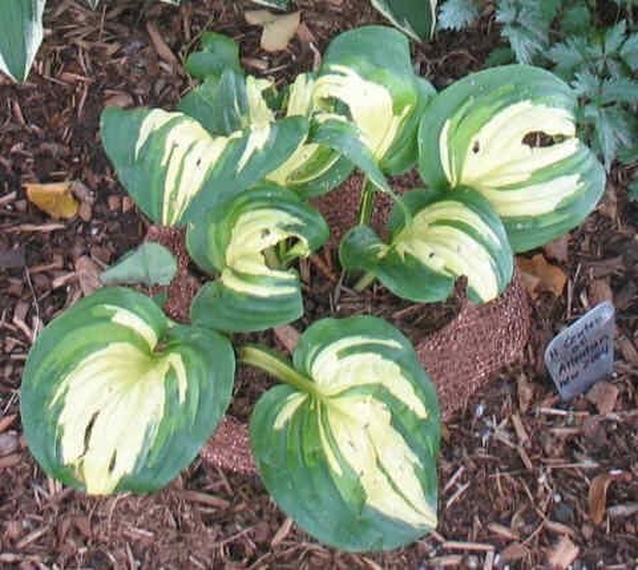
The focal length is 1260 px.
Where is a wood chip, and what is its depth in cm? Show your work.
Position in the image: (37, 227)
Edges: (5, 230), (65, 226)
Span in the image = sqrt((65 - 5)**2 + (230 - 226)**2) = 60 px
True span ~ 4.1 cm
Distance from the camera = focal length * true span / span in the image = 1260 * 4.1 / 60 = 86.1 cm
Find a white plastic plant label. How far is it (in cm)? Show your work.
Position in the image: (582, 351)
Edges: (560, 392), (610, 303)
Span in the image = sqrt((610 - 560)**2 + (392 - 303)**2) = 102 px
True span ~ 6.2 cm
Distance from the camera = focal length * true span / span in the image = 1260 * 6.2 / 102 = 76.6 cm
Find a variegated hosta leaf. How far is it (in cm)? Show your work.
Position in the image: (350, 436)
Edges: (331, 319), (371, 548)
Span in the image = sqrt((371 - 331)**2 + (548 - 319)**2) = 232 px
True span ~ 11.8 cm
Distance from the camera = focal length * true span / span in the image = 1260 * 11.8 / 232 = 64.1 cm
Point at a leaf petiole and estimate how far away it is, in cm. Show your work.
Position in the image: (277, 368)
Edges: (241, 347), (322, 395)
Span in the image = sqrt((322 - 241)**2 + (395 - 347)**2) = 94 px
True span ~ 5.2 cm
Distance from the camera = focal length * true span / span in the image = 1260 * 5.2 / 94 = 69.7 cm
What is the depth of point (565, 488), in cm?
78.2
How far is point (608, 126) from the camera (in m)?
0.798
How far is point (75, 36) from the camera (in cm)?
91.3
